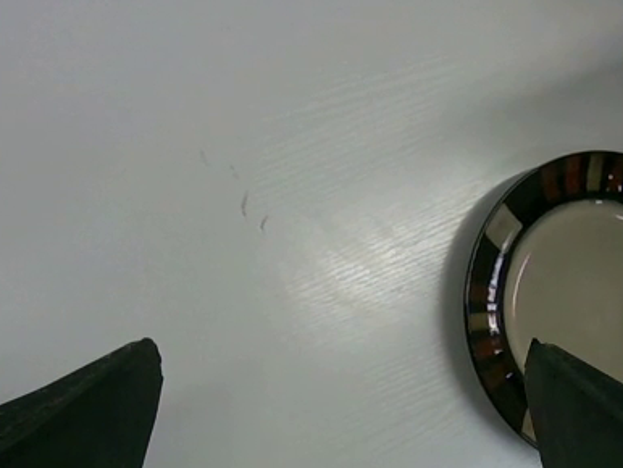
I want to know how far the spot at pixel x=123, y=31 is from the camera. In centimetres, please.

41.9 centimetres or so.

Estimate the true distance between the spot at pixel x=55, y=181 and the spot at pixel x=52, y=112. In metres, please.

They're about 0.043 metres apart.

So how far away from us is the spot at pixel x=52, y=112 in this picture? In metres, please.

Approximately 0.405 metres.

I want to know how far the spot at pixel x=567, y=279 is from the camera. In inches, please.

Roughly 17.1 inches from the viewpoint.

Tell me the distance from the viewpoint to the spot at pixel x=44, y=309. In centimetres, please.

Approximately 38.8 centimetres.

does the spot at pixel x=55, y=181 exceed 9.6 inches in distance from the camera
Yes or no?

yes

